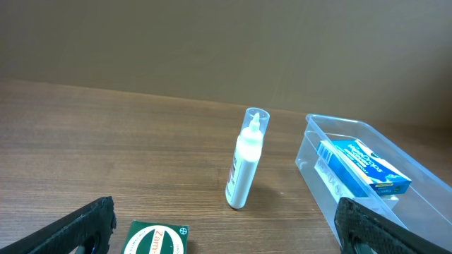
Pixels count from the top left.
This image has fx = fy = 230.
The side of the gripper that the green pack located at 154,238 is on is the left.
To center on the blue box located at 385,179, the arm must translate right.
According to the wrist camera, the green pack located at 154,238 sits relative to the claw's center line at five inches down.
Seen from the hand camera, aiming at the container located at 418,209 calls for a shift down.
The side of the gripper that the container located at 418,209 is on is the right.
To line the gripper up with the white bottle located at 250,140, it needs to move one inch right.
